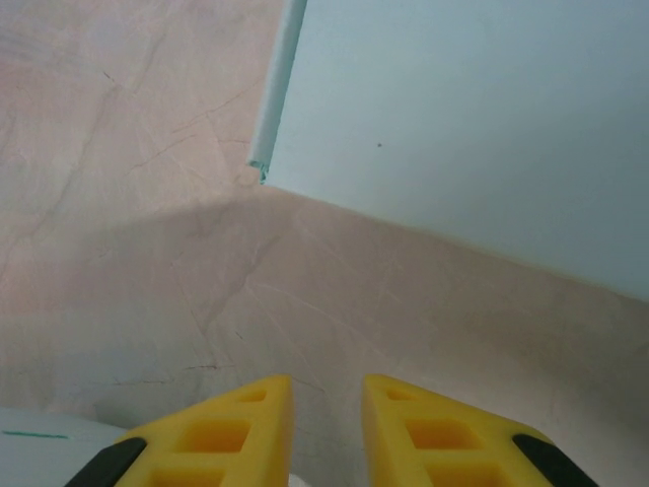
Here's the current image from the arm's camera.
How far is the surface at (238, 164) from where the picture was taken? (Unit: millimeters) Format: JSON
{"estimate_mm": 172}

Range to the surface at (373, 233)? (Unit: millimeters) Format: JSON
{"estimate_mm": 130}

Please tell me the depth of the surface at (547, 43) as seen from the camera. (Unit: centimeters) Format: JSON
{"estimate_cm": 6.4}

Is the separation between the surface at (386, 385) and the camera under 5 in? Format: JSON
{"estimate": true}

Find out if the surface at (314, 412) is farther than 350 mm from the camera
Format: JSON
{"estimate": false}

